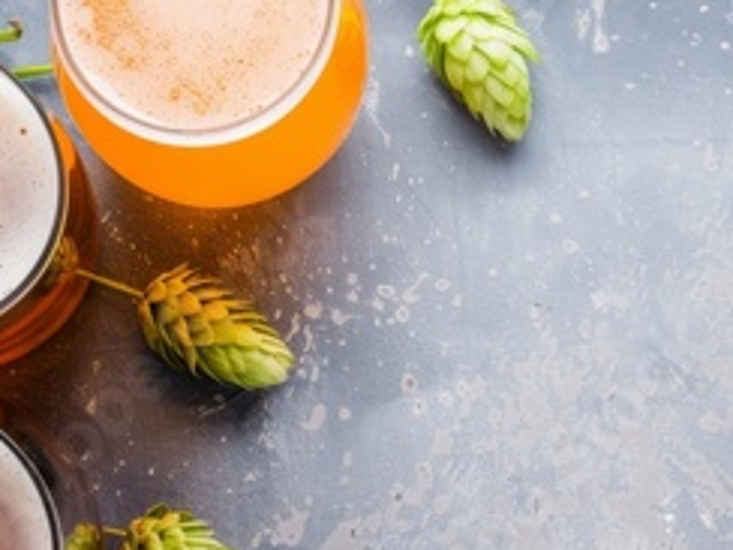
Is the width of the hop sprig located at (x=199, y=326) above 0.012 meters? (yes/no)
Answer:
yes
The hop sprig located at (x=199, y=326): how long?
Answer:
0.07 meters
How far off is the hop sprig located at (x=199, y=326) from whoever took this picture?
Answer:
0.79 meters
